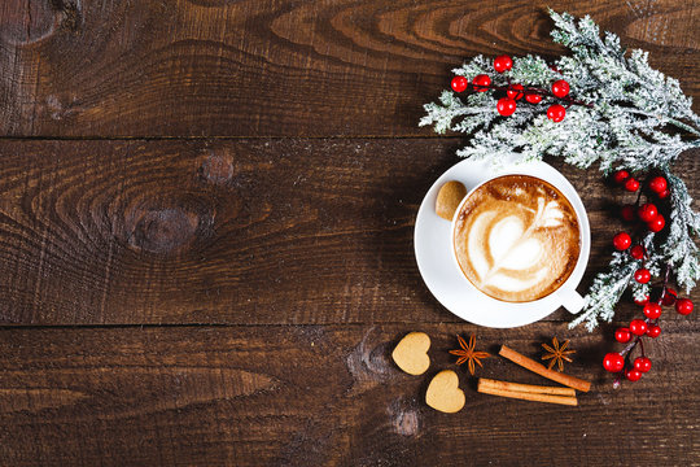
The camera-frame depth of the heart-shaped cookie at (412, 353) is 0.790 meters.
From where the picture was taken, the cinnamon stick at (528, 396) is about 0.794 meters away.
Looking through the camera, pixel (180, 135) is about 0.793 meters away.
